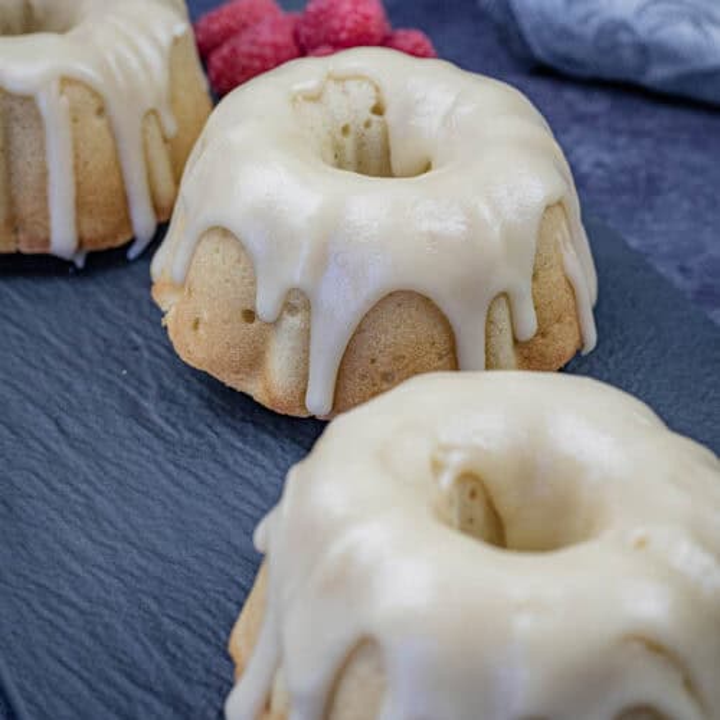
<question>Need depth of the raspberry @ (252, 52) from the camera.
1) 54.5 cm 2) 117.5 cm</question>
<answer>1)</answer>
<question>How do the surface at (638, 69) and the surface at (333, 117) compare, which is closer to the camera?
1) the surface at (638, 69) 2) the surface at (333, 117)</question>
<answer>2)</answer>
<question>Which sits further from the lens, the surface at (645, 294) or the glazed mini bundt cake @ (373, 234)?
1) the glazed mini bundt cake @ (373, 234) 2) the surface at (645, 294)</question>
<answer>2)</answer>
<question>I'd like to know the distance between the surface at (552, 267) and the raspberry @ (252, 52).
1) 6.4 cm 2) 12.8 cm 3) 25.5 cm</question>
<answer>2)</answer>
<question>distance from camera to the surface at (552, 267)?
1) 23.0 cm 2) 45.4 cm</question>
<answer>2)</answer>
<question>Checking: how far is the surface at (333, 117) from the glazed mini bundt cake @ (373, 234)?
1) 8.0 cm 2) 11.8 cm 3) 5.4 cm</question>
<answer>3)</answer>
